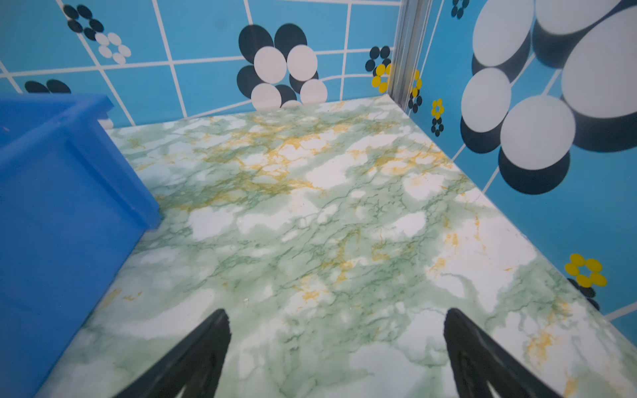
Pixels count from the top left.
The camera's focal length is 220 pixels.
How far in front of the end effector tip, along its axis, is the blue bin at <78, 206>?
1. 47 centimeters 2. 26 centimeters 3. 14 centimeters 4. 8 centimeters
4.
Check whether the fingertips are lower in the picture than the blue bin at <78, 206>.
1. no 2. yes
2.
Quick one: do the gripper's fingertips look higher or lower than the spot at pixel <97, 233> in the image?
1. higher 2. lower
2.
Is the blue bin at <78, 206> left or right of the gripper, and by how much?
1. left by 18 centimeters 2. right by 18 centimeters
1.
